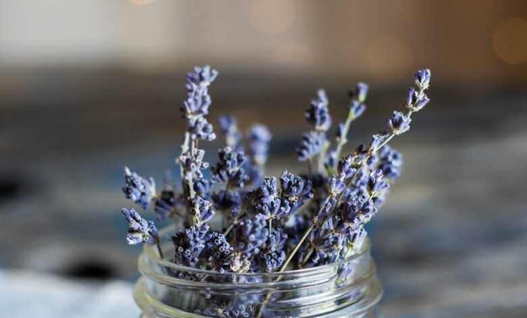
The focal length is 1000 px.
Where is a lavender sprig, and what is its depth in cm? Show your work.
Pixel: (363, 160)
Edges: (279, 270), (429, 70)
Span in pixels = sqrt((429 - 279)^2 + (270 - 70)^2) = 250 px
Real span: about 7.0 cm
Distance = focal length * real span / span in pixels = 1000 * 7.0 / 250 = 28.0 cm
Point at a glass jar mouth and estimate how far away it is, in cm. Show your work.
Pixel: (178, 268)
Edges: (140, 260), (367, 254)
Span in pixels = sqrt((367 - 140)^2 + (260 - 254)^2) = 227 px
Real span: about 6.9 cm
Distance = focal length * real span / span in pixels = 1000 * 6.9 / 227 = 30.4 cm
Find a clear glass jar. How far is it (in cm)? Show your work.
Pixel: (257, 290)
Edges: (134, 290), (381, 290)
Span in pixels = 381 - 134 = 247 px
Real span: about 7.1 cm
Distance = focal length * real span / span in pixels = 1000 * 7.1 / 247 = 28.7 cm
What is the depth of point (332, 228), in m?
0.28
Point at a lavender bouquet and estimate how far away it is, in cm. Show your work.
Pixel: (263, 201)
Edges: (128, 234), (428, 101)
Span in pixels = sqrt((428 - 128)^2 + (234 - 101)^2) = 328 px
Real span: about 9.5 cm
Distance = focal length * real span / span in pixels = 1000 * 9.5 / 328 = 29.0 cm
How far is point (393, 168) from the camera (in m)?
0.31
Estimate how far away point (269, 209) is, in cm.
27.4
